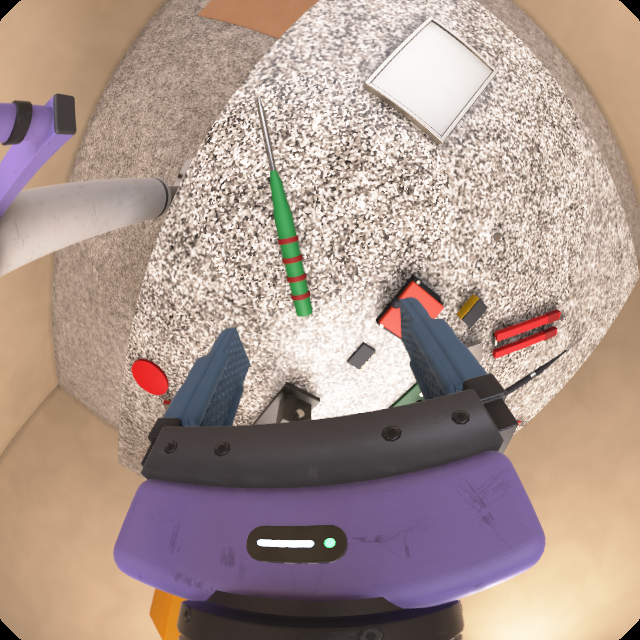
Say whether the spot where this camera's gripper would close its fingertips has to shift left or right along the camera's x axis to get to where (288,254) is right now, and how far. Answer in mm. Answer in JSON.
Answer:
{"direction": "left", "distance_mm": 46}

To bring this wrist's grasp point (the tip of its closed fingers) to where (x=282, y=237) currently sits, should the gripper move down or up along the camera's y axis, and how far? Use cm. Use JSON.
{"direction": "up", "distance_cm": 12.7}

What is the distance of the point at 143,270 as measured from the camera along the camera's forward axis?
3.682 feet

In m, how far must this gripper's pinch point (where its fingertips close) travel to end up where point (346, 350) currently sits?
0.323

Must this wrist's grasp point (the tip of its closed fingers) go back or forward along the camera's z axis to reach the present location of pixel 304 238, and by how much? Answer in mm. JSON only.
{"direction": "forward", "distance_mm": 226}

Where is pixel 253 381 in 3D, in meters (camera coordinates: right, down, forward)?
(-0.132, 0.122, 0.504)

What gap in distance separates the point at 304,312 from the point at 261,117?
0.308 metres

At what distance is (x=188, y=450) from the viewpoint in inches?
2.38

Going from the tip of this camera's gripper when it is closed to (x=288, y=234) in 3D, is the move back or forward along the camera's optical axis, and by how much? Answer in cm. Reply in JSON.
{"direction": "forward", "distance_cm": 21.0}

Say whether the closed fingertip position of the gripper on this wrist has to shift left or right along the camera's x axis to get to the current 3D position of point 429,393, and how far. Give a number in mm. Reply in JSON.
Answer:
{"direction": "right", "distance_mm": 48}

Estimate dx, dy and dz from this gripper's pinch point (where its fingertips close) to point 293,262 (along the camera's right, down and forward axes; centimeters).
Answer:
(-3.9, -9.3, 22.7)

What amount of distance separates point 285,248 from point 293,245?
1.2 centimetres

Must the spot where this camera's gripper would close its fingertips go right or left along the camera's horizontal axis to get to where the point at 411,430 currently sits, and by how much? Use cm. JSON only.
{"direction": "right", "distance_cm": 2.2}

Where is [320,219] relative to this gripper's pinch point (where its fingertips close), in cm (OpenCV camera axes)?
(0.1, -15.5, 21.3)

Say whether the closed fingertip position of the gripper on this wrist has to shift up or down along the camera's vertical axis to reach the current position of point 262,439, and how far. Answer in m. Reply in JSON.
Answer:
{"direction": "down", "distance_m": 0.023}

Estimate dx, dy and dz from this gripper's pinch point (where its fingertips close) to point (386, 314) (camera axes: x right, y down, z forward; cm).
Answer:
(10.3, -1.7, 24.9)

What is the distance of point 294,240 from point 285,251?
0.069ft

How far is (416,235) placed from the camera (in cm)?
37.4

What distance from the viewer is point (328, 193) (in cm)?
34.8

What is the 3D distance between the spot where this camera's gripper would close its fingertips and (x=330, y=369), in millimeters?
347
